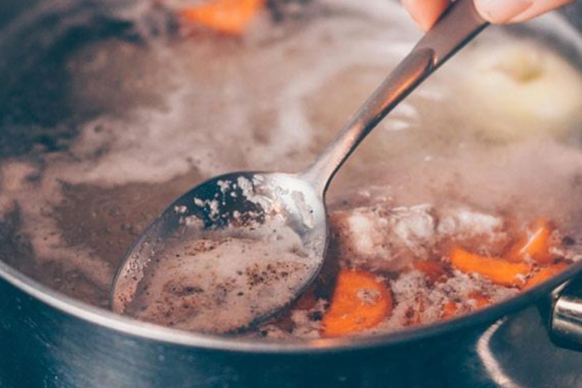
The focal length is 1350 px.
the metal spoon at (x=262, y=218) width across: 4 cm.
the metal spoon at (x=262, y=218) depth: 41 cm.
